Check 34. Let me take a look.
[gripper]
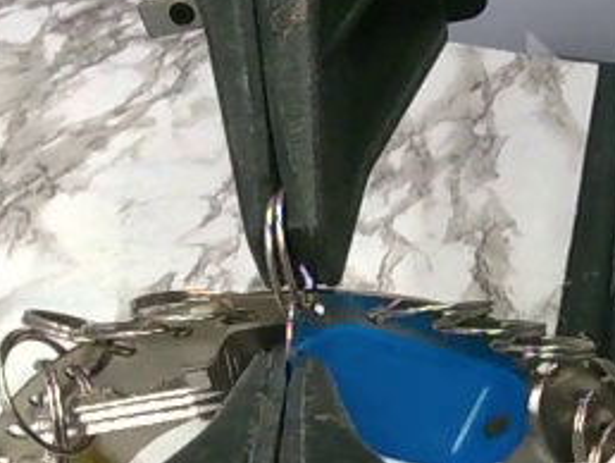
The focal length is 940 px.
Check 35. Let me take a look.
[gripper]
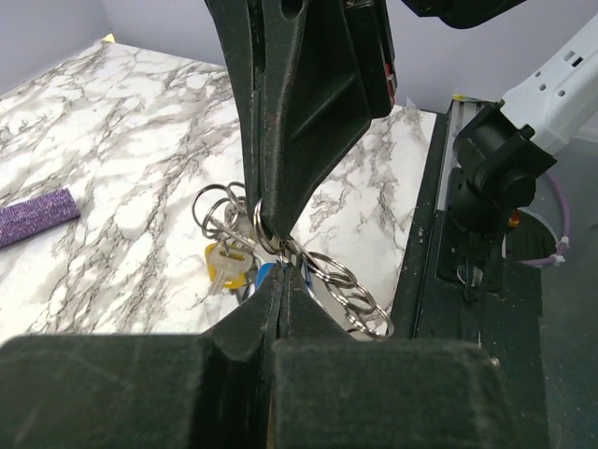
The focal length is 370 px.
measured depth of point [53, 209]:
42.2 cm.
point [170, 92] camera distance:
64.7 cm.
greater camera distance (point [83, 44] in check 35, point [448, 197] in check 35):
Point [83, 44] in check 35.
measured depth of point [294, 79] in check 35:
13.0 cm.
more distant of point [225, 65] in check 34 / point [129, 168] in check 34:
Point [129, 168] in check 34.
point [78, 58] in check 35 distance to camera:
71.7 cm.
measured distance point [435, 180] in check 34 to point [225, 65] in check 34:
43.7 cm.
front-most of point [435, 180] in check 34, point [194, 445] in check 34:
Point [194, 445] in check 34.
